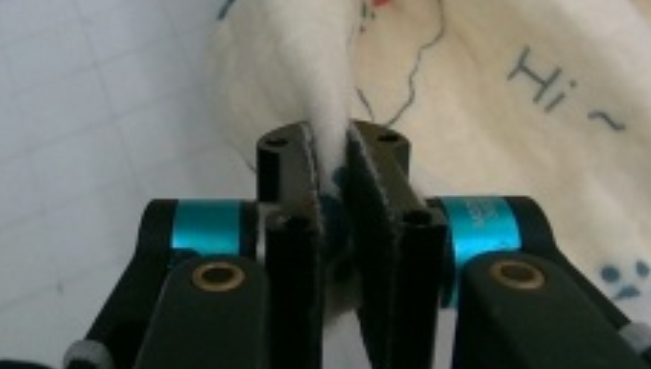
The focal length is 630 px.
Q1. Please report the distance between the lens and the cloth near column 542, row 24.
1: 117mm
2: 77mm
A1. 1

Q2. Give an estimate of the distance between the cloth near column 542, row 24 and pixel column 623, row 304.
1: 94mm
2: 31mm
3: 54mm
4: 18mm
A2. 3

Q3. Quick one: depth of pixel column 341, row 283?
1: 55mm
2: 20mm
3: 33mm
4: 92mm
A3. 4

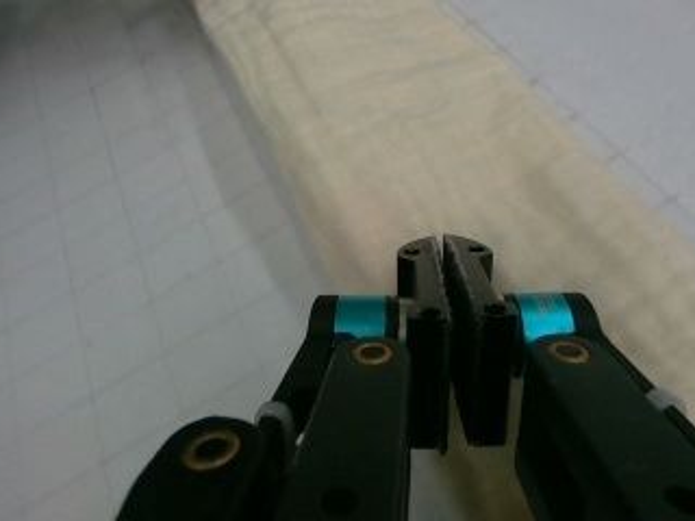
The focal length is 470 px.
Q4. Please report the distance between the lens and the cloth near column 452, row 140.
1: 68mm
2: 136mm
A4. 2

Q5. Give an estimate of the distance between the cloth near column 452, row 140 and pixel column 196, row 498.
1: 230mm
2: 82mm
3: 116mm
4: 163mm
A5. 3

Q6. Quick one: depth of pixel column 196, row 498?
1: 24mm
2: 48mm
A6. 2

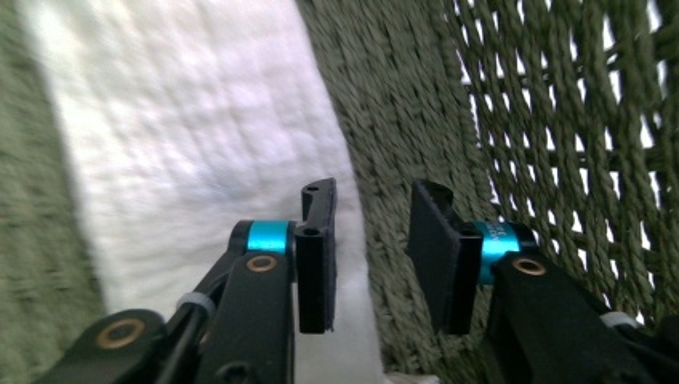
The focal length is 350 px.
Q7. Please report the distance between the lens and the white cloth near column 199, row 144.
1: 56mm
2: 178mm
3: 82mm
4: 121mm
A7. 4

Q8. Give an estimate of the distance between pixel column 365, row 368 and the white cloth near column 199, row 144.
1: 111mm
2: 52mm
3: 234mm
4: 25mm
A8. 1

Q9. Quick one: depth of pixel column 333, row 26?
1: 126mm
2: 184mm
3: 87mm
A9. 1

